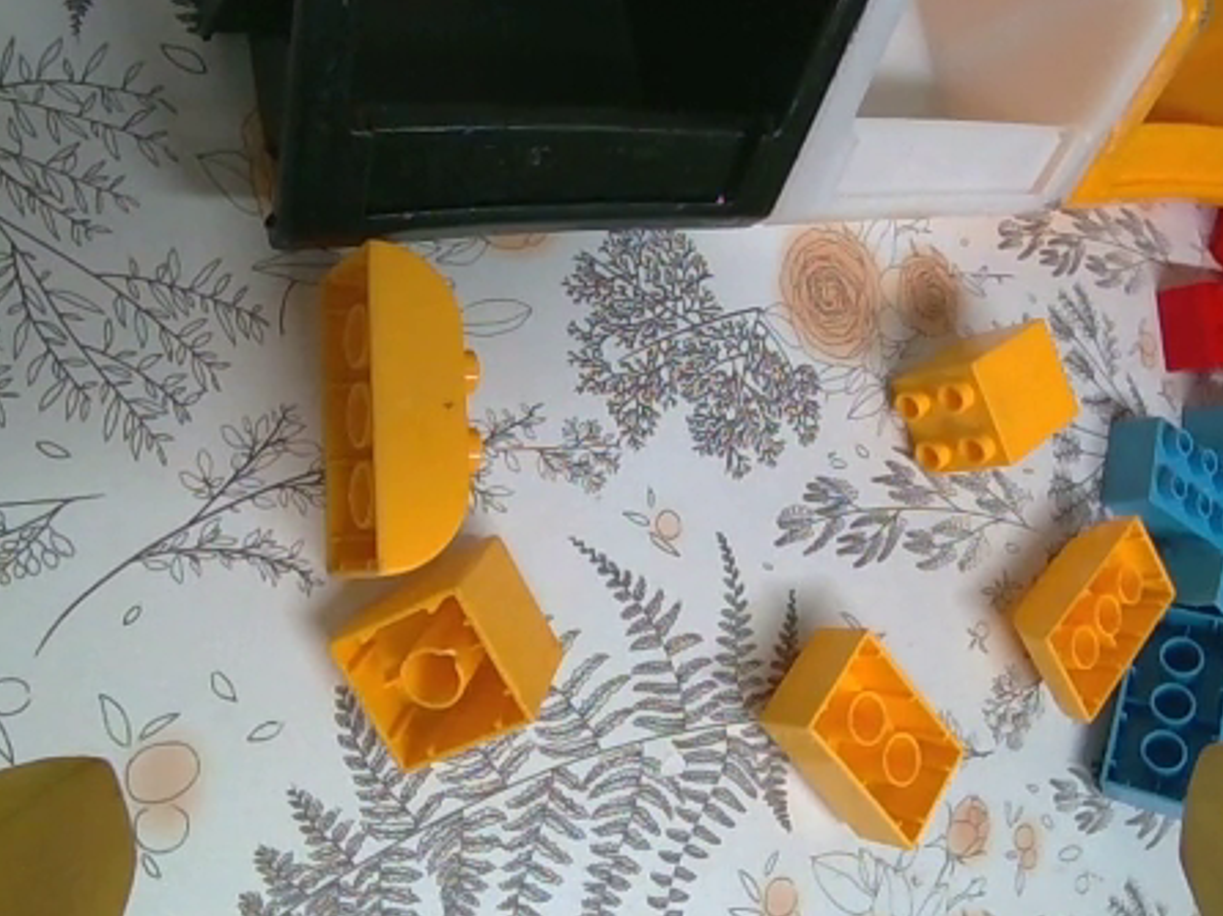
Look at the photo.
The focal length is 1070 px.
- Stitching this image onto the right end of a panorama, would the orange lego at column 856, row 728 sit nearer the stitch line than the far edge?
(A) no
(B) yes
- A
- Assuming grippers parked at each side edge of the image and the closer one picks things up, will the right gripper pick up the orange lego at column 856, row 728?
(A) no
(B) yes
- B
